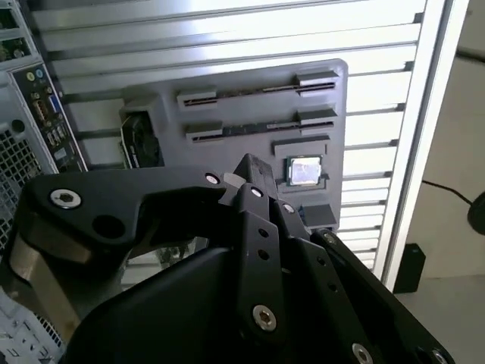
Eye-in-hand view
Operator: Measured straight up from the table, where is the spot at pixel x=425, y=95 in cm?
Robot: 0.0 centimetres.
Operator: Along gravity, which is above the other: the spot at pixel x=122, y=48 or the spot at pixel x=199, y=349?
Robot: The spot at pixel x=199, y=349.
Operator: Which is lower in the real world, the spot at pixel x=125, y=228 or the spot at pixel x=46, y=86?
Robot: The spot at pixel x=46, y=86.
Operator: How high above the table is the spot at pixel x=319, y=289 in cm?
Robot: 24.5 centimetres.
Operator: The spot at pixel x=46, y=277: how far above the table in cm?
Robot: 25.1 centimetres.
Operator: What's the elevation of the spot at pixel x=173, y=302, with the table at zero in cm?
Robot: 25.5 centimetres.
